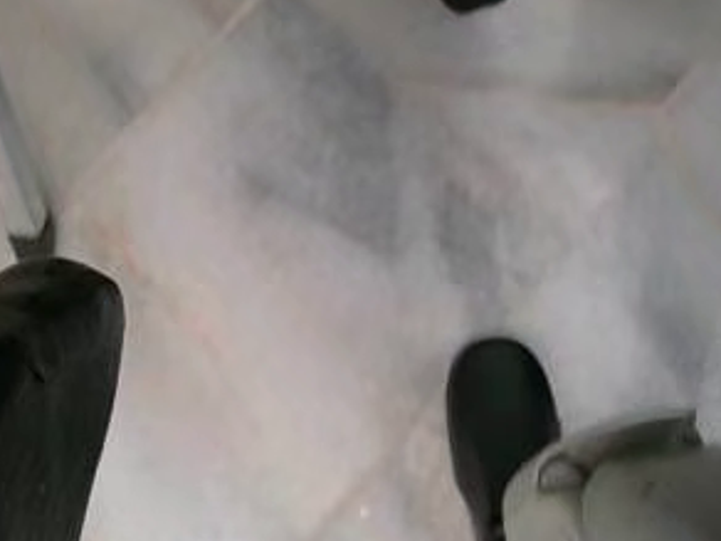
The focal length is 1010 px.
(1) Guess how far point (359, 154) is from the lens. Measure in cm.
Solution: 64.4 cm.
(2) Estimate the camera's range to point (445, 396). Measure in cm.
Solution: 64.1 cm.
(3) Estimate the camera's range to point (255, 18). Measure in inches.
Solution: 25.4 in.
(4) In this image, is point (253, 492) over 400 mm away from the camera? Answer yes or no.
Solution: Yes.
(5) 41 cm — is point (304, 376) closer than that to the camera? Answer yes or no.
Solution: No.
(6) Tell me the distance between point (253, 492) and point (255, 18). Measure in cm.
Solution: 30.8 cm.
